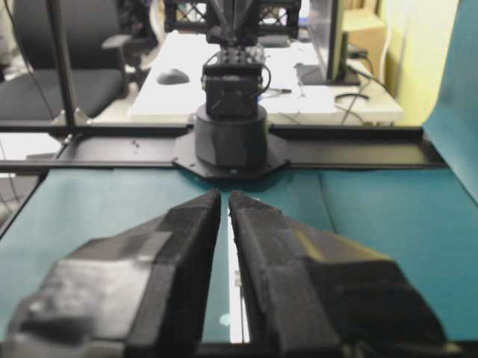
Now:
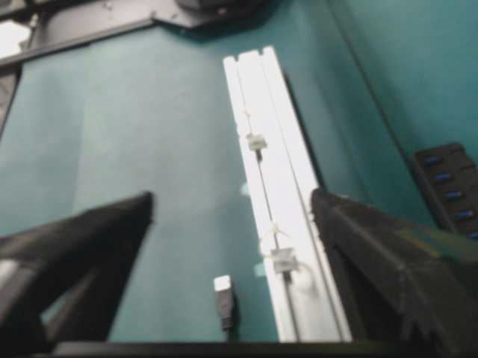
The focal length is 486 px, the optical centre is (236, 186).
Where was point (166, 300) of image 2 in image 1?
out of view
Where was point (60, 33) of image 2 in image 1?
[88, 154]
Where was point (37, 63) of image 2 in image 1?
[62, 172]
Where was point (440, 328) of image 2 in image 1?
on the gripper
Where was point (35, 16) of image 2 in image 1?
[70, 135]
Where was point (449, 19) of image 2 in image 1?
[417, 224]
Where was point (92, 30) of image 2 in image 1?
[118, 159]
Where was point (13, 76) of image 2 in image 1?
[36, 177]
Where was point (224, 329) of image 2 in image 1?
out of view
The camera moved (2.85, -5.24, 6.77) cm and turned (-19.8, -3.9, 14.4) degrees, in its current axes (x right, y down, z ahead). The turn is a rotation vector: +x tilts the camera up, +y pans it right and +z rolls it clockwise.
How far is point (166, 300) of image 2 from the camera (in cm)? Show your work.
In image 1: out of view, so can't triangulate
Depth by eye ≈ 42.1 cm
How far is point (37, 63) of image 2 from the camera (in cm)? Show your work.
In image 1: (62, 172)
Lens distortion: small
Without the rotation = (62, 172) rotated by (19.8, 3.9, -14.4) degrees = (70, 42)
Disparity in x = 70 - 37 = 33 px
Pixels from centre = 70 - 236 = -166 px
Depth = (focal length · move right - pixels from centre · move ahead) / disparity = (486 · 2.85 - (-166) · 6.77) / 33 = (1385.1 - (-1123.82)) / 33 = 2508.92 / 33 = 76.0 cm
